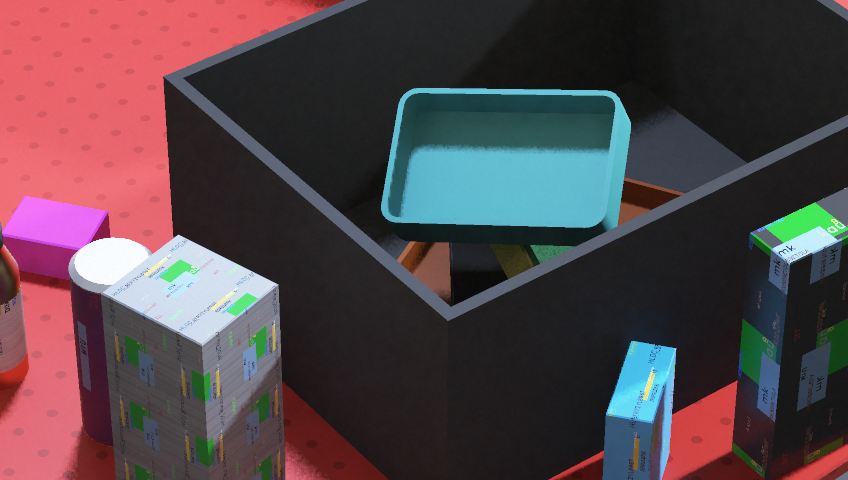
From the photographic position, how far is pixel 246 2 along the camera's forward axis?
92.90 inches

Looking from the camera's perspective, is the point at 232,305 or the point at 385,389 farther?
the point at 385,389

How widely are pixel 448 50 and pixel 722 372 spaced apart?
304mm

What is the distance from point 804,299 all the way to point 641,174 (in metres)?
0.341

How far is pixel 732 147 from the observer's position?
2.208 metres

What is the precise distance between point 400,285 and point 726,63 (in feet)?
1.407

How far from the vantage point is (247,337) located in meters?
1.798

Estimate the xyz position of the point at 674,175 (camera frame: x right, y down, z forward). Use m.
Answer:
(0.175, -0.045, 2.190)

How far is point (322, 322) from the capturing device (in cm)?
194.4

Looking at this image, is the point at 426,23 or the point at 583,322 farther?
the point at 426,23

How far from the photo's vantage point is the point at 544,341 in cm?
187.7

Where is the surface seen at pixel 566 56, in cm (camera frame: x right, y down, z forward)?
(10.1, -13.0, 221.8)

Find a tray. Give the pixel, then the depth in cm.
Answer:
(506, 166), 199.7 cm

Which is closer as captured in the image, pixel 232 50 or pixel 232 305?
pixel 232 305

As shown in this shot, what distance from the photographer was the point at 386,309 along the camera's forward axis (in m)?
1.867

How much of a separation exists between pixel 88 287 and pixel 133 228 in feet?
0.843

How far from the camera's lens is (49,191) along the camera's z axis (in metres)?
2.180

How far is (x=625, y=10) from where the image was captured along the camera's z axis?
2232mm
